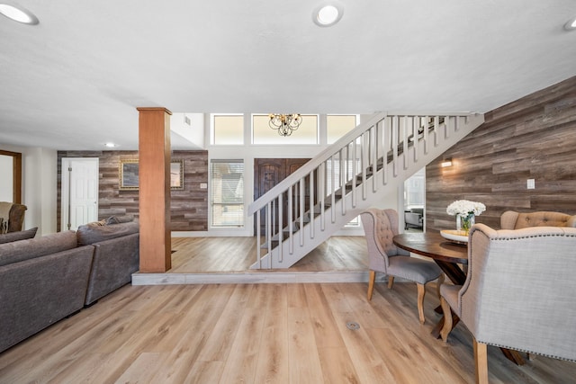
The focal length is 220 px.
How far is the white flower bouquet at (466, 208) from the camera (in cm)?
195.7
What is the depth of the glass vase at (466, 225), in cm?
202.7
